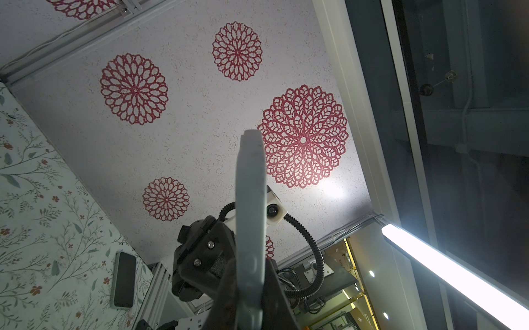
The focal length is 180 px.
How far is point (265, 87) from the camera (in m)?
0.67
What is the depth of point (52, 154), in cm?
54.7
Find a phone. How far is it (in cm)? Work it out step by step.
Position in the image: (122, 296)
Opposite edges: (113, 279), (134, 281)
Size in the image = sqrt((134 - 113)^2 + (281 - 279)^2) = 21 px
True size: about 6.7 cm
Depth = focal length * true size / size in the image = 180 * 6.7 / 21 = 57.4 cm
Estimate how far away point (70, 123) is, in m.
0.61
